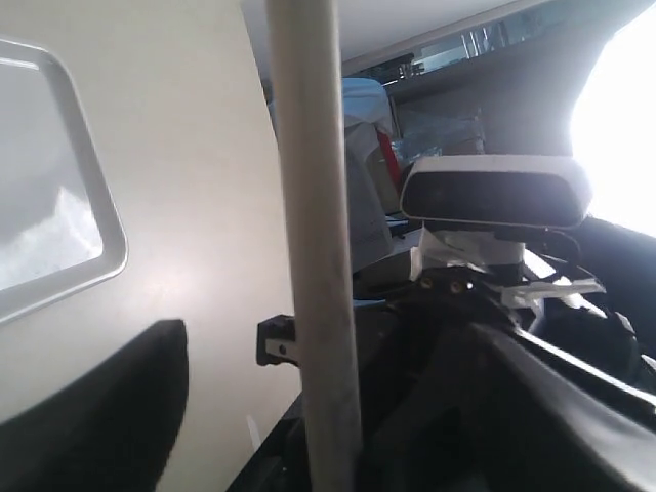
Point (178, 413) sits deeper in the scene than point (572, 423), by 3.7 cm.
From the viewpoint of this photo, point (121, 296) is 43.7 cm away.
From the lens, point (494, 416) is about 10.0 cm away.
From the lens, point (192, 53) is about 70.4 cm away.
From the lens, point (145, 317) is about 46.0 cm away.
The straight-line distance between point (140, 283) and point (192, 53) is 37.5 cm.
